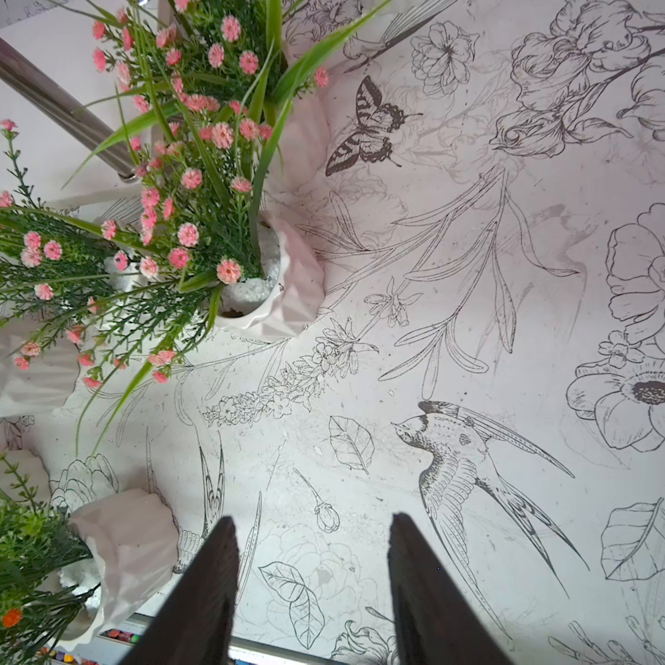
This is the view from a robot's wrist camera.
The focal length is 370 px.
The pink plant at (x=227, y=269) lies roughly 12 centimetres from the fingertips.
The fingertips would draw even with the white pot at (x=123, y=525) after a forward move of 14 centimetres.
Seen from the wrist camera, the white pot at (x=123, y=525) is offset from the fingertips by 15 centimetres to the left.
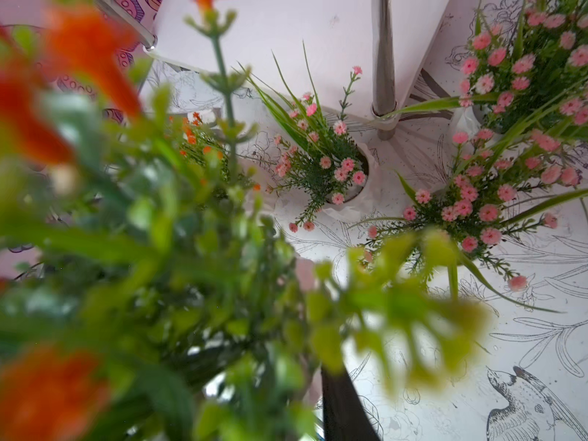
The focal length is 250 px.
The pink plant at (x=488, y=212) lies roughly 15 centimetres from the fingertips.
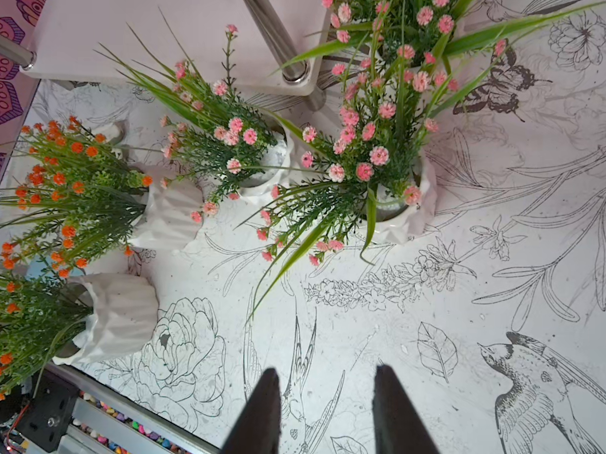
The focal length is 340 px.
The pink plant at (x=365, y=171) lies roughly 13 centimetres from the fingertips.
